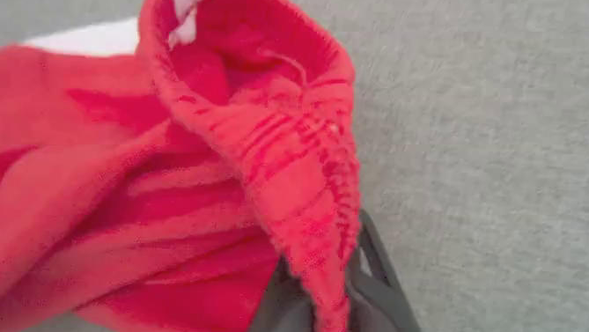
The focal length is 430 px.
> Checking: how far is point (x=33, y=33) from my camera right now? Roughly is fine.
26 cm
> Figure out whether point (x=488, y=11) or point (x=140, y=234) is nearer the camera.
Point (x=140, y=234)
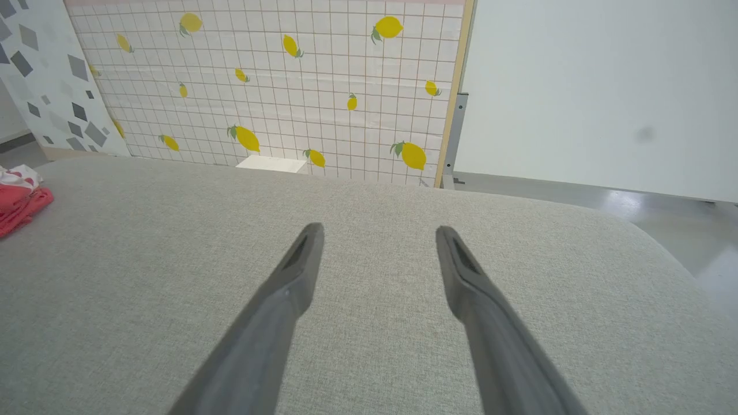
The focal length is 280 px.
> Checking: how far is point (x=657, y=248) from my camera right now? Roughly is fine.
36 cm
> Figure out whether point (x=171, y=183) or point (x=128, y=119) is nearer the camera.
Point (x=171, y=183)
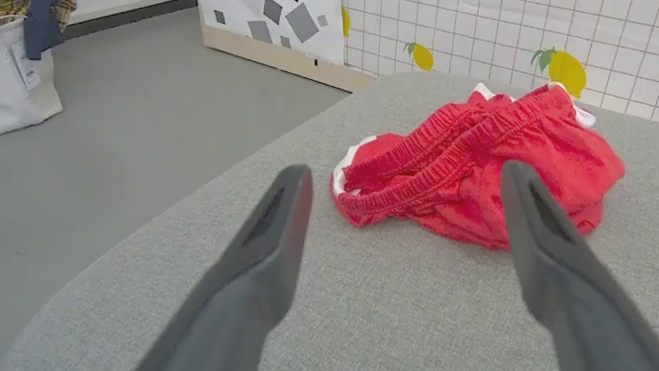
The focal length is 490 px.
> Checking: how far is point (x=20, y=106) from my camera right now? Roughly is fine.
119 cm
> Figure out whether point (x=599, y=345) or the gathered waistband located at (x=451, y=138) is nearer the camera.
Point (x=599, y=345)
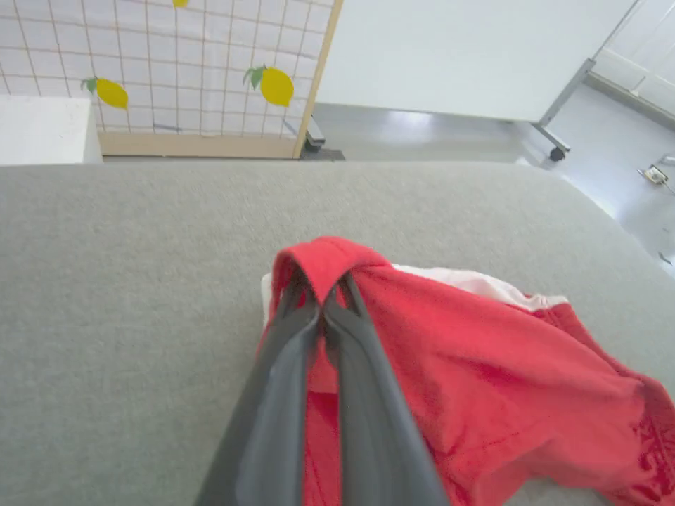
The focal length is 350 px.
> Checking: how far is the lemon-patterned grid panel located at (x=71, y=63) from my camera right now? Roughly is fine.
56 cm
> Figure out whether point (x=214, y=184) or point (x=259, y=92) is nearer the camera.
Point (x=214, y=184)
